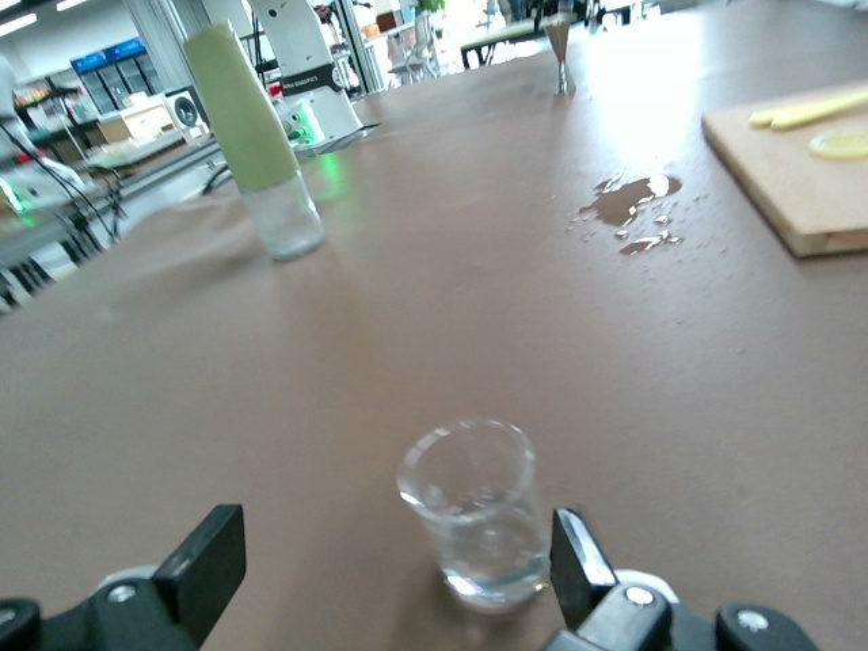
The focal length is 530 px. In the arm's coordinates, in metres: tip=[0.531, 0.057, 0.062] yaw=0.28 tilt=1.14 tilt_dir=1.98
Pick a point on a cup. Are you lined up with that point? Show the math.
Cup: at (465, 478)
Going straight down, the gripper lands at: (456, 629)
Gap right in the picture: about 0.011 m
Gap up in the picture: about 0.062 m
Picture right, in the arm's axes = (cos(yaw), sin(yaw)) = (cos(0.28), sin(0.28)) = (0.961, 0.276)
Picture up, in the arm's axes = (-sin(yaw), cos(yaw)) = (-0.276, 0.961)
Move = gap right * picture right + gap up * picture up = 0.011 * (0.961, 0.276) + 0.062 * (-0.276, 0.961) = (-0.007, 0.063) m
New position = tip + move = (0.531, 0.057) + (-0.007, 0.063) = (0.524, 0.120) m
Distance to move = sqrt((-0.007)^2 + 0.063^2) = 0.063 m
Lined up (within 0.02 m)? 0.063 >= 0.02, so no
